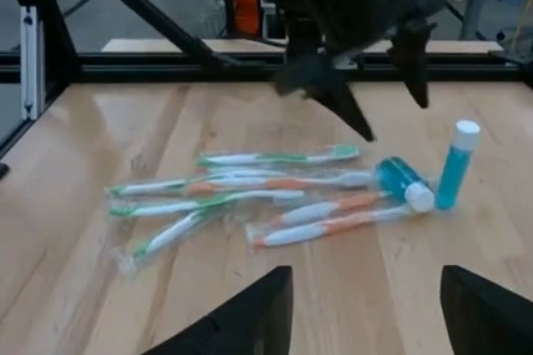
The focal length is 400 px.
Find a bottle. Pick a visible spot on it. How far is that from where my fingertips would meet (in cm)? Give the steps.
Where the fingertips would meet: pixel (366, 280), depth ≈ 10.9 cm
Bottle: pixel (468, 130), depth ≈ 36.2 cm
Ahead = object depth - fingertip depth = 36.2 - 10.9 = 25.3 cm
Right of the fingertips ≈ 11.6 cm
Down from the fingertips ≈ -9.2 cm
Distance = √(ahead² + right² + down²) = √(25.3² + 11.6² + (-9.2)²) = 29.3 cm
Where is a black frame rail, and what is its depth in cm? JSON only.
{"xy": [194, 65], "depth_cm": 62.0}
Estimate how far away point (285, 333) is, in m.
0.093
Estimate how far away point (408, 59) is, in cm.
39.8
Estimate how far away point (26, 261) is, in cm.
34.8
